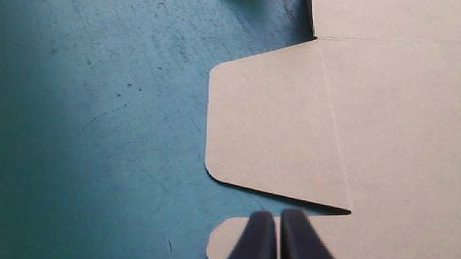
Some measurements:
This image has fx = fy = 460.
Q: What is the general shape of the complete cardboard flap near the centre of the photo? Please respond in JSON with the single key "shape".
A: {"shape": "trapezoid"}
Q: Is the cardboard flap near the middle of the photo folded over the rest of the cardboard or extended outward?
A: The flap is extended outward.
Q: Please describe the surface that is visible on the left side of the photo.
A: It is a blue-green surface with scratches and dark marks.
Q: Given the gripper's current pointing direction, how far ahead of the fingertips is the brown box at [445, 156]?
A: approx. 0.215m
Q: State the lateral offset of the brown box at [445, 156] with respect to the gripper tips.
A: right 0.129m
